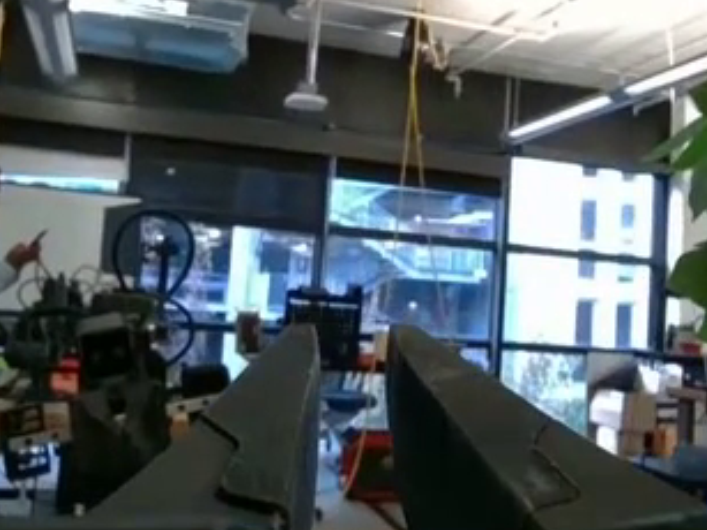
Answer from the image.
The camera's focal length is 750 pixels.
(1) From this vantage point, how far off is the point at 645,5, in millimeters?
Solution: The depth is 4121 millimeters.
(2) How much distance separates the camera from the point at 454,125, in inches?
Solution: Estimated at 205.1 inches.
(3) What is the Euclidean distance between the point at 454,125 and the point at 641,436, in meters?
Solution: Roughly 2.370 meters.
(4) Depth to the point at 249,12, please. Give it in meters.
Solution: Estimated at 4.138 meters.
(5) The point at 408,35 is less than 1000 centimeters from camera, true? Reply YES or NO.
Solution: YES
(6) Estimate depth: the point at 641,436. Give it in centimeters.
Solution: Approximately 500.9 centimeters.
